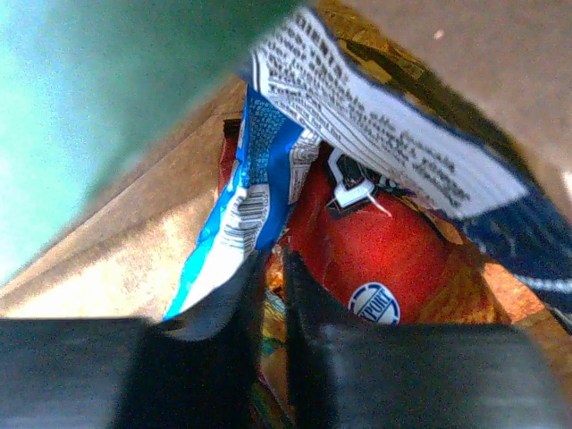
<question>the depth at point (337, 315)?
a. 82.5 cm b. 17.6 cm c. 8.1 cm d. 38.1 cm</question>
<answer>c</answer>
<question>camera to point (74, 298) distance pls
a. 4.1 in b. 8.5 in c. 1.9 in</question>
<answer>b</answer>
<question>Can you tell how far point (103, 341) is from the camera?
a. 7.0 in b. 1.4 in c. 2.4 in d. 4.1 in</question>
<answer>b</answer>
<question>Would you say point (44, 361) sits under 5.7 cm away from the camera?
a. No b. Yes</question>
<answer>b</answer>
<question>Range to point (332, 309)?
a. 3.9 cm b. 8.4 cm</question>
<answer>b</answer>
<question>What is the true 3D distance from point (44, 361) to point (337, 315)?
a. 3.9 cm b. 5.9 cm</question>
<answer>b</answer>
